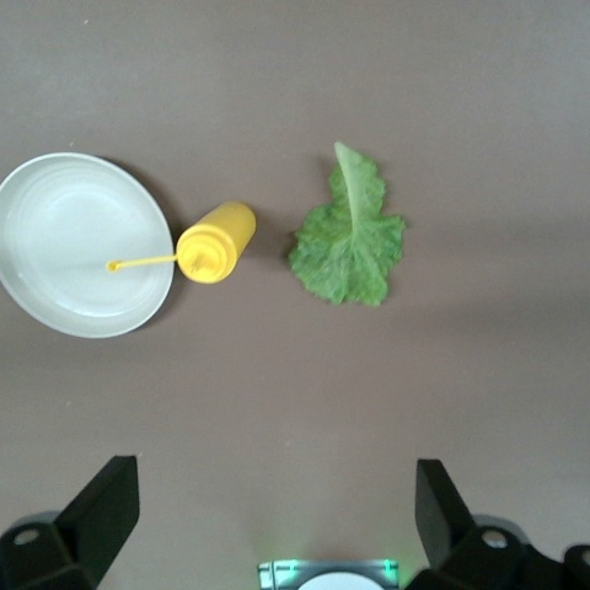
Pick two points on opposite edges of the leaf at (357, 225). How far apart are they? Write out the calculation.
True size ≈ 14.0 cm
Endpoints: (326, 298), (379, 177)
Size in the image = √((379 − 326)² + (298 − 177)²) = 132 px
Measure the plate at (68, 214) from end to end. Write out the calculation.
True size ≈ 19.8 cm
Endpoints: (9, 174), (150, 315)
Size in the image = √((150 − 9)² + (315 − 174)²) = 199 px
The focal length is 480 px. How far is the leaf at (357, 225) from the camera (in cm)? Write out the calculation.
Distance from the camera = focal length × true size ÷ size in the image = 480 × 14.0 ÷ 132 = 50.9 cm
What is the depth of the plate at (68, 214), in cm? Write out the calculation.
Distance from the camera = focal length × true size ÷ size in the image = 480 × 19.8 ÷ 199 = 47.8 cm
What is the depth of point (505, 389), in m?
0.558
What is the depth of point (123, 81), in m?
0.464
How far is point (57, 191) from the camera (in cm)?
49.5
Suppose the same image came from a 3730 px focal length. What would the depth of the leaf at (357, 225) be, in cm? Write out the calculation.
Distance from the camera = focal length × true size ÷ size in the image = 3730 × 14.0 ÷ 132 = 395.6 cm
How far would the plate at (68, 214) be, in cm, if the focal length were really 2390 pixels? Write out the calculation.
Distance from the camera = focal length × true size ÷ size in the image = 2390 × 19.8 ÷ 199 = 237.8 cm
